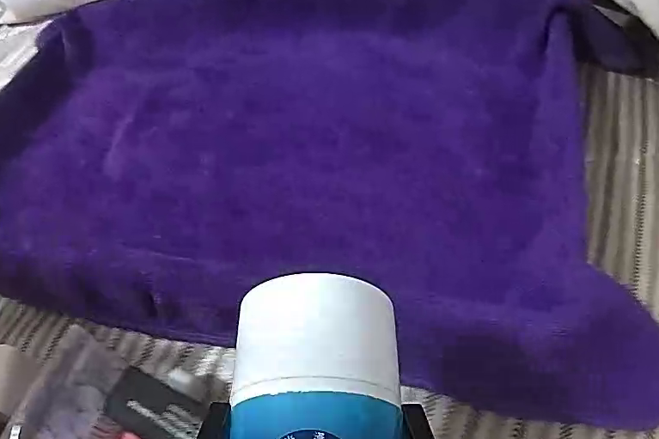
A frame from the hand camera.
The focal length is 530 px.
Input: What distance is there between the purple towel @ x=187, y=147 and the white cap @ x=307, y=329?
a) 8.9 cm
b) 4.2 cm
c) 39.9 cm
d) 18.9 cm
Output: d
Input: The white cap @ x=307, y=329 — how wide is it in reality?
a) 3.2 cm
b) 1.5 cm
c) 7.1 cm
d) 0.7 cm
Output: a
Input: Estimate how far from the lens the purple towel @ x=187, y=147 is.
a) 26.0 cm
b) 13.0 cm
Output: a
